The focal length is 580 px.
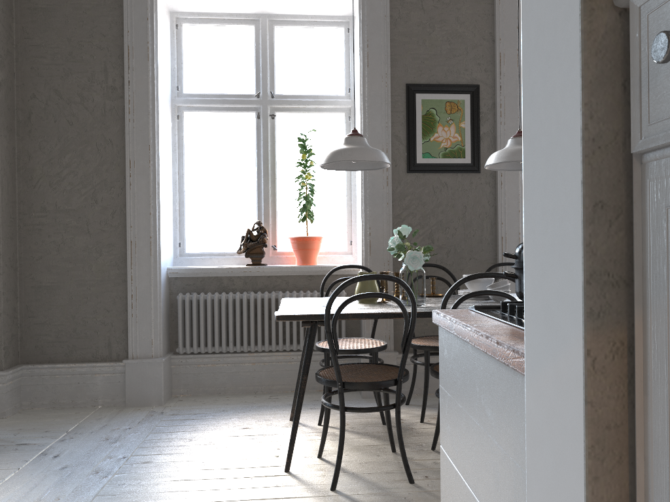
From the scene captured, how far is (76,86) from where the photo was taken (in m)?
3.81

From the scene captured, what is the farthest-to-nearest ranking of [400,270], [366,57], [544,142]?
[366,57]
[400,270]
[544,142]

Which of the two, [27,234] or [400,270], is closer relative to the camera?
[400,270]

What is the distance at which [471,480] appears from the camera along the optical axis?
125 centimetres

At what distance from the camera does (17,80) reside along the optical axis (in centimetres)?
378

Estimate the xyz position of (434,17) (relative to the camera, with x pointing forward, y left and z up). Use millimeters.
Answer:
(4029, -515, 1626)

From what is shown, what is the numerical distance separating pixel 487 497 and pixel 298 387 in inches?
93.4

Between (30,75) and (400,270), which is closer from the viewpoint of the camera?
(400,270)

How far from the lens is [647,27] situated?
56 cm

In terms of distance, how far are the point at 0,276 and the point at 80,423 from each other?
3.45ft

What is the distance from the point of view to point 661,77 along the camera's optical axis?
54 cm

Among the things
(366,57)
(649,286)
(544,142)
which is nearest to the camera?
(649,286)

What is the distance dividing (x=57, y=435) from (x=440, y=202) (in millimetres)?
2745

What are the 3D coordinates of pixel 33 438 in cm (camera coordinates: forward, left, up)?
(318, 179, -103)

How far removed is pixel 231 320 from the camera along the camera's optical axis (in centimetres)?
402

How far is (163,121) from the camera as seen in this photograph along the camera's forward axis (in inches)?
156

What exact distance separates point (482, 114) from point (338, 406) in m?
2.44

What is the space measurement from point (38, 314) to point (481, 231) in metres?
3.02

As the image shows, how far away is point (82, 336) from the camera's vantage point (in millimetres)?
3823

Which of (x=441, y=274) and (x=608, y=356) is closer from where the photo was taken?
(x=608, y=356)

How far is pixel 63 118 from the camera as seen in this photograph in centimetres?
381

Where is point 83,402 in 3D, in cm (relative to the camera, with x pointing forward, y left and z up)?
(380, 181, -99)

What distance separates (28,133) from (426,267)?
2784mm
